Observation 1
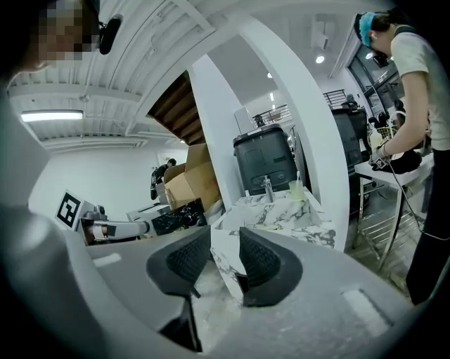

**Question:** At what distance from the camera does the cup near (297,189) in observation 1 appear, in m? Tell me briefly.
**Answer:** 0.51m.

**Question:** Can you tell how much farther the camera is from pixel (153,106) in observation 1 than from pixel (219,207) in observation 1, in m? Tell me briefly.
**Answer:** Pixel (153,106) in observation 1 sits 0.45m further back.

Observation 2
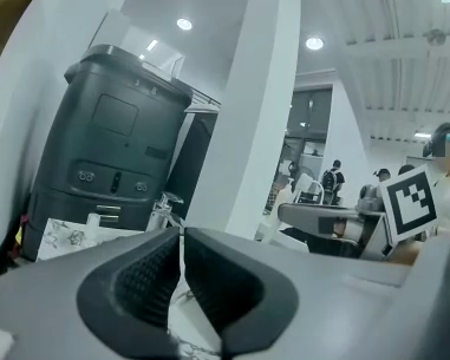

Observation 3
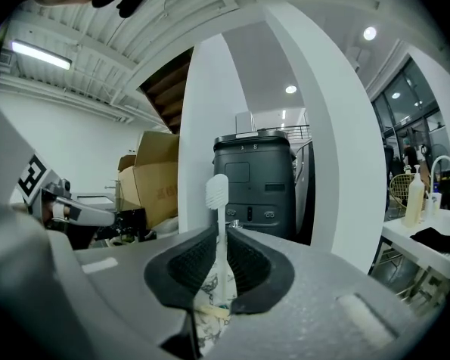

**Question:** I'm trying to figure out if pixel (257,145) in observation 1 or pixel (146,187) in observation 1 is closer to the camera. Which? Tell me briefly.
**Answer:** Pixel (257,145) in observation 1 sits closer.

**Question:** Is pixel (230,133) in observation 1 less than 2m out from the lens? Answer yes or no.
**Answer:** yes

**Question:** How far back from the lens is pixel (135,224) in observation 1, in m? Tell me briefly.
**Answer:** Pixel (135,224) in observation 1 sits about 0.16m away.

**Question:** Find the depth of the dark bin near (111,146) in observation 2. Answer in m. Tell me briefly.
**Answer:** Looks like 0.54m.

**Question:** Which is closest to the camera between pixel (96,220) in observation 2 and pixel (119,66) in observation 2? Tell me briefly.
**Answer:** The nearer one is pixel (96,220) in observation 2.

